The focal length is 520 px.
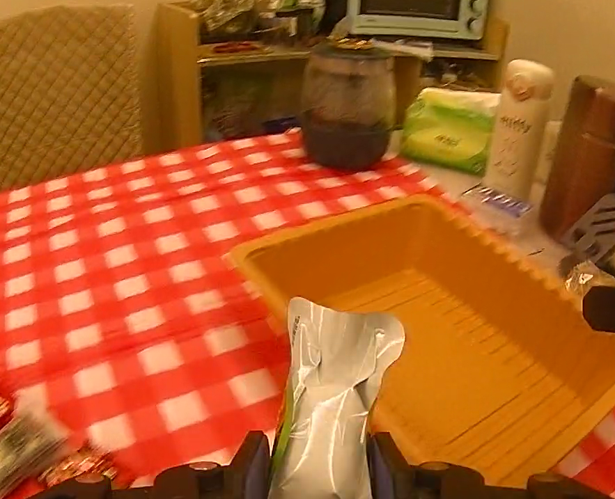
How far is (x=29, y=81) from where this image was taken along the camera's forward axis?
1036 millimetres

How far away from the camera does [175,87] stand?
122.2 cm

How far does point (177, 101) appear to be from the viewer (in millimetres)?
1238

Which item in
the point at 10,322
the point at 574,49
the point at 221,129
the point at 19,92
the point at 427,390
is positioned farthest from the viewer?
the point at 221,129

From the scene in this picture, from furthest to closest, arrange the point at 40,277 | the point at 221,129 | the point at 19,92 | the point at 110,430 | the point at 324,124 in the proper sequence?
1. the point at 221,129
2. the point at 19,92
3. the point at 324,124
4. the point at 40,277
5. the point at 110,430

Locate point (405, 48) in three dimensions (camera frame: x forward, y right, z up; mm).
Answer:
(1271, 247, 530)

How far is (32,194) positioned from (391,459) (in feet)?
2.12

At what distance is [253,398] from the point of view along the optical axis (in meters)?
0.36

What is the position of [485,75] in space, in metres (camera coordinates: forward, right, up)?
(1.450, 0.529, 0.539)

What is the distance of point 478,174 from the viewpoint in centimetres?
70.9

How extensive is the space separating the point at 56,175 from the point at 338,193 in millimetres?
843

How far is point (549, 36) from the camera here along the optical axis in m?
1.20

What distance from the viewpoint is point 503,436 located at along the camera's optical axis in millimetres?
332

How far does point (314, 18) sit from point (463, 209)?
3.017ft

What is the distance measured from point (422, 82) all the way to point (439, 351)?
1066 mm

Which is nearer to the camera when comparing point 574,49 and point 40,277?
point 40,277

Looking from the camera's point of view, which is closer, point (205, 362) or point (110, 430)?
point (110, 430)

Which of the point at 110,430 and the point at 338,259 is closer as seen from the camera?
the point at 110,430

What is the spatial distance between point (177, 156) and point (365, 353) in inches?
23.98

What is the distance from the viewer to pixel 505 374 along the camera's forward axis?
1.254 feet

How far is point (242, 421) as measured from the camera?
0.34m

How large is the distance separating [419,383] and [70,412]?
10.22 inches

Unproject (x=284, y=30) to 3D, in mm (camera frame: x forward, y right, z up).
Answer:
(1200, -58, 542)
